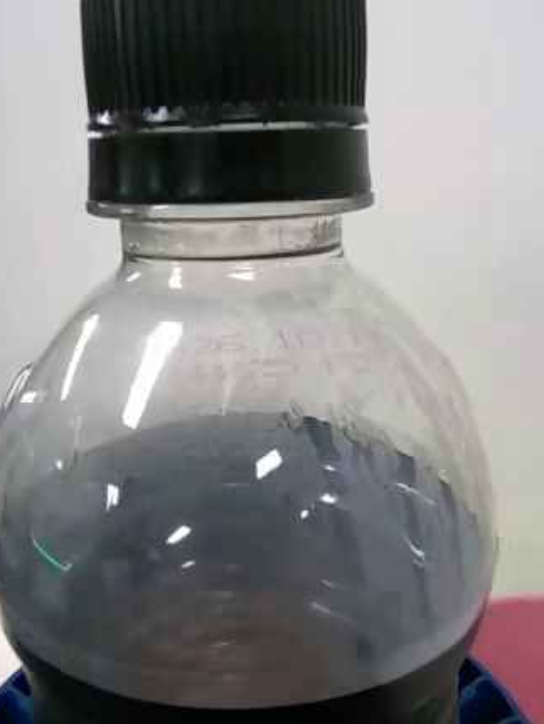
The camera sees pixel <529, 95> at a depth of 18.2 inches.
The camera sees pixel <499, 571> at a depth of 21.6 inches.
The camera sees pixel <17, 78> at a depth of 40.1 inches.
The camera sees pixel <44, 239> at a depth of 42.5 inches.
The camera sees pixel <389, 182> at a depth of 21.9 inches.
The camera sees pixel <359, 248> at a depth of 23.4 inches.
